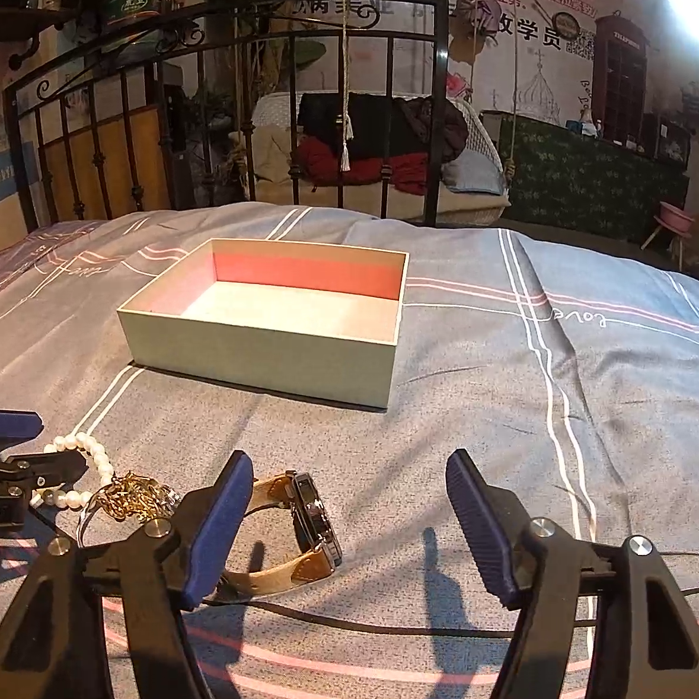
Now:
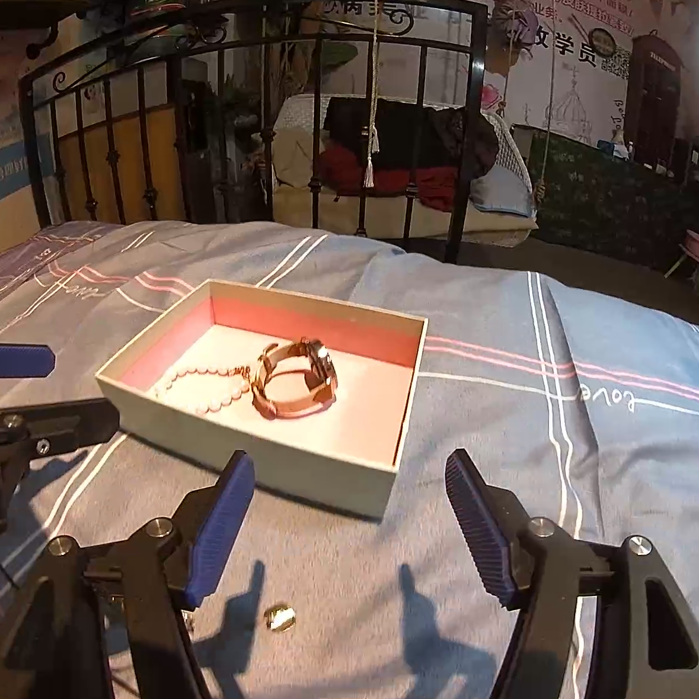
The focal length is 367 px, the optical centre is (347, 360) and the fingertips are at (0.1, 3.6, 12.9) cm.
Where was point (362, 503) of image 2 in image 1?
[367, 393]
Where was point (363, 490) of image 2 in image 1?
[368, 375]
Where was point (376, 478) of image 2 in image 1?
[378, 357]
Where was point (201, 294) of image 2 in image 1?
[205, 250]
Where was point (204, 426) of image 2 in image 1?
[218, 334]
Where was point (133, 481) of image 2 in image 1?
[154, 398]
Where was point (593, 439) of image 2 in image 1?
[569, 346]
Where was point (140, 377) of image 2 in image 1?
[156, 308]
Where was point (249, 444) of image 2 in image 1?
[262, 342]
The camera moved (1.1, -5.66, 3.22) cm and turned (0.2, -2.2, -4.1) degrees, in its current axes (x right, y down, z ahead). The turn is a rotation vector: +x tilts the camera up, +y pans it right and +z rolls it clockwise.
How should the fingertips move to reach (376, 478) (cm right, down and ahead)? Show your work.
In image 1: (378, 357)
Lens distortion: small
Corrected for the turn = (378, 357) rotated by (-0.2, 2.2, 4.1) degrees = (392, 361)
Shift in y = 361 - 478 = -117 px
Pixels from centre = 361 - 360 = 1 px
Depth = (focal length * move down - pixels from centre * move ahead) / shift = (367 * (-5.66) - 1 * 3.22) / (-117) = (-2077.22 - 3.22) / (-117) = -2080.44 / (-117) = 17.8 cm
Right of the camera: about 1.5 cm
Down from the camera: about 5.9 cm
Offset = (right, down, depth) - fingertips = (1.5, 5.9, 17.8) - (0.1, 3.6, 12.9) = (1.4, 2.3, 4.9) cm
Between the fingers? no
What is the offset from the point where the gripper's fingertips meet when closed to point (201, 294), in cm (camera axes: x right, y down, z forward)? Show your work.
In image 1: (205, 250)
Lens distortion: too large to triangulate
Depth: about 30.3 cm
Right of the camera: about -12.9 cm
Down from the camera: about -5.8 cm
Offset = (right, down, depth) - fingertips = (-12.9, -5.8, 30.3) - (0.1, 3.6, 12.9) = (-13.0, -9.4, 17.4) cm
Between the fingers? no
